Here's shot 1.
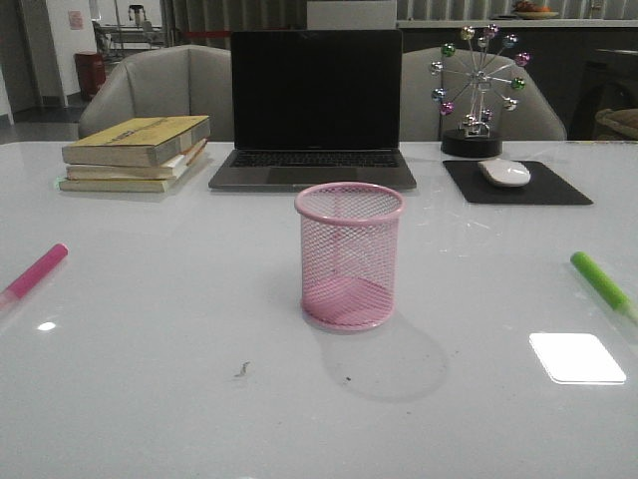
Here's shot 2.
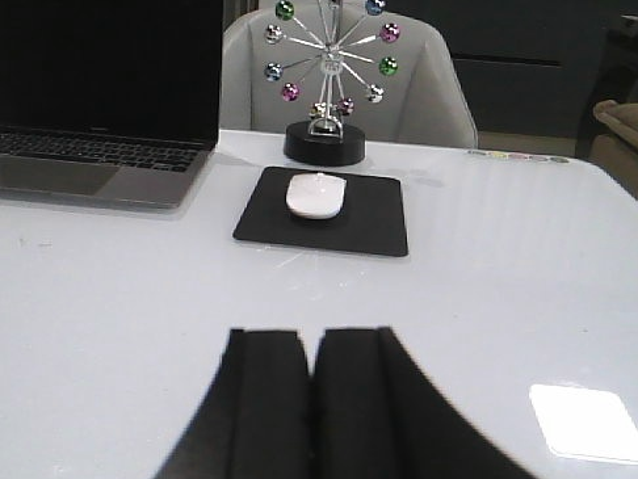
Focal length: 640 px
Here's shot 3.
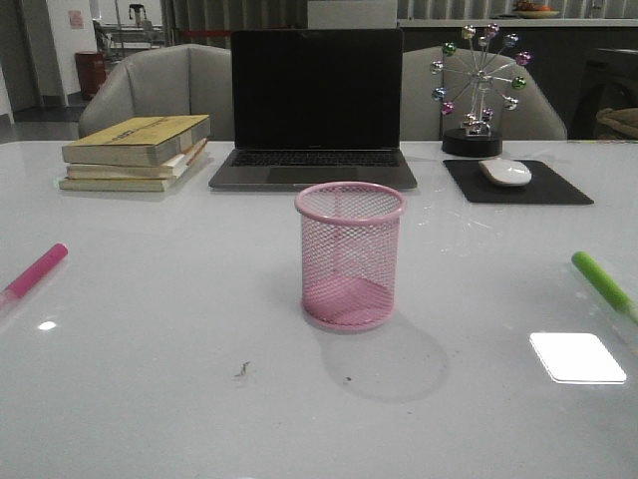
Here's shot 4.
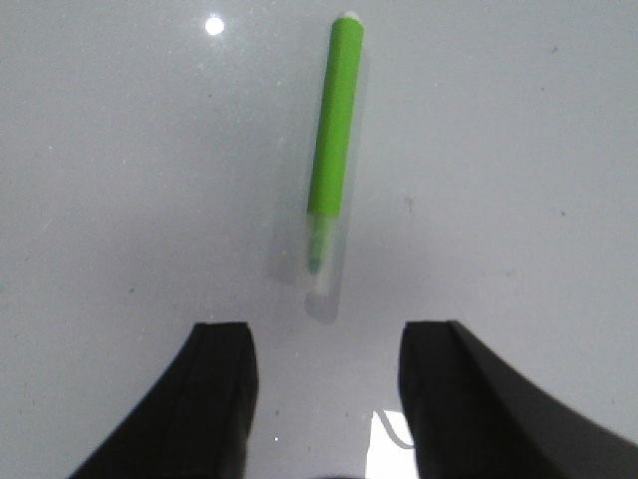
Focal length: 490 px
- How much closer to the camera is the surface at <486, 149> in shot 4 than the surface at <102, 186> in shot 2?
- 16.7 in.
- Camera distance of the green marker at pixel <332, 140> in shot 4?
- Around 9.4 in.
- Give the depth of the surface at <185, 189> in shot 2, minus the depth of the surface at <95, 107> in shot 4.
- 16.7 in.
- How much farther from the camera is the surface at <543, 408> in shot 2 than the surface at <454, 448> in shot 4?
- 13.7 in.
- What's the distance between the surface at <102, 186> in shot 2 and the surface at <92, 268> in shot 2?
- Around 6.4 in.
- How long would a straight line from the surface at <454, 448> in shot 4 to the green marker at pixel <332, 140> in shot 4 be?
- Around 7.1 in.
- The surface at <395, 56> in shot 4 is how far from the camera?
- Around 10.0 in.
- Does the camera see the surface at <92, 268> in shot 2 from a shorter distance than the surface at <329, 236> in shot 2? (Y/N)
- Y.
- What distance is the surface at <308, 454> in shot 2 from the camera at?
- Around 3.4 in.
